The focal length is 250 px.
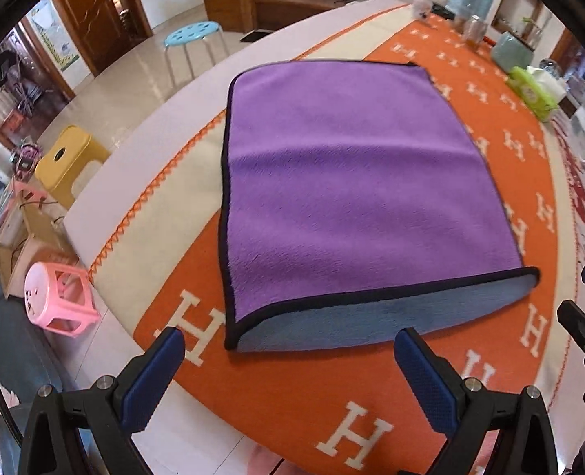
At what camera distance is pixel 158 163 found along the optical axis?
0.223 meters

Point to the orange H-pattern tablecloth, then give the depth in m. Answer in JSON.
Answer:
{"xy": [301, 394], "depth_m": 0.151}

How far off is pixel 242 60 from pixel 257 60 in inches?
0.89

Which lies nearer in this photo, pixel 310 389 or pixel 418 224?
pixel 310 389

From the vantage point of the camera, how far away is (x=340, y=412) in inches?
5.70

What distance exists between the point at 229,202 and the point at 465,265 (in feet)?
0.685

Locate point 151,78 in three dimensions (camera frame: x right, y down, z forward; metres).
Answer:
(-1.126, -1.338, 1.511)

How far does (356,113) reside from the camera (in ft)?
0.783

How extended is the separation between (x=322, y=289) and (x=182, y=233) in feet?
0.397

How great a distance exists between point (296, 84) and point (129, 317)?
29.5 cm

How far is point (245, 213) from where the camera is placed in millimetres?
193

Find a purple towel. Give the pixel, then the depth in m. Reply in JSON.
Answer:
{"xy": [354, 195], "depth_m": 0.200}

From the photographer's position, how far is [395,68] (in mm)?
283

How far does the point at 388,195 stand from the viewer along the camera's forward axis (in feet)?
0.660

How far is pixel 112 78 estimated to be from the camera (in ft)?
5.327

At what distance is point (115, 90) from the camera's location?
1.517 m

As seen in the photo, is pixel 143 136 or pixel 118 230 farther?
pixel 143 136

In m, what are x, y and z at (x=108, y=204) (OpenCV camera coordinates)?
(-0.190, -0.039, 0.207)

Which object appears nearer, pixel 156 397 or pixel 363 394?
pixel 156 397
